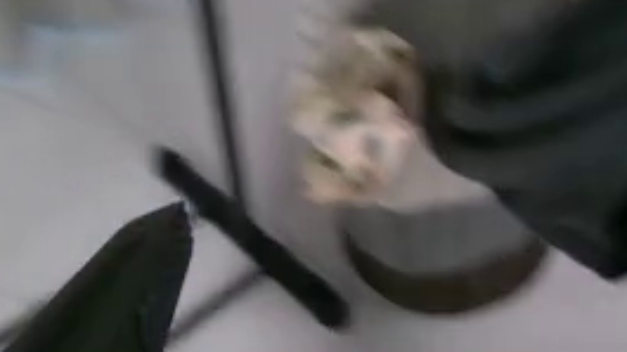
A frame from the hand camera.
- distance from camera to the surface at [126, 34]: 4.8 feet
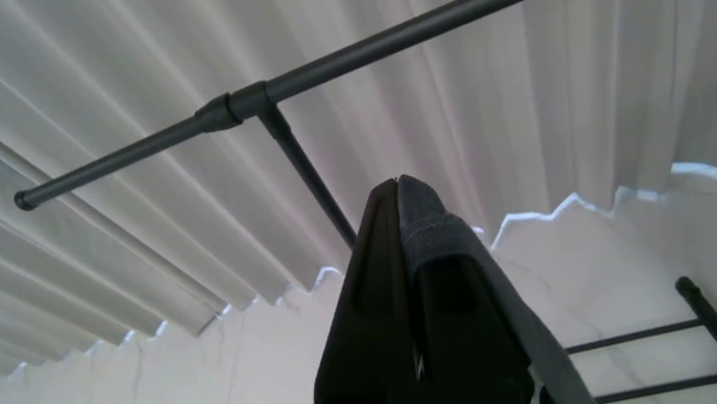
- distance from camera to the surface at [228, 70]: 3.2 feet
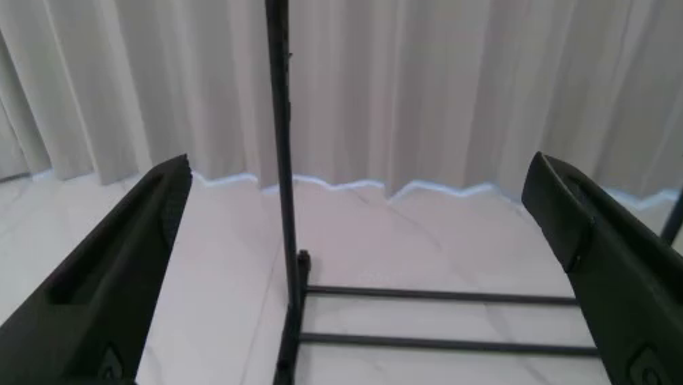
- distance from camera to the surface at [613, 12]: 3.8 feet
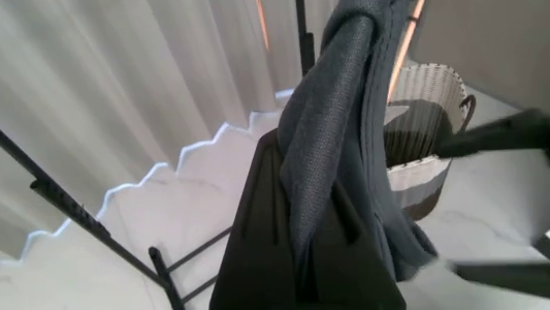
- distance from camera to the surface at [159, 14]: 3.8 feet
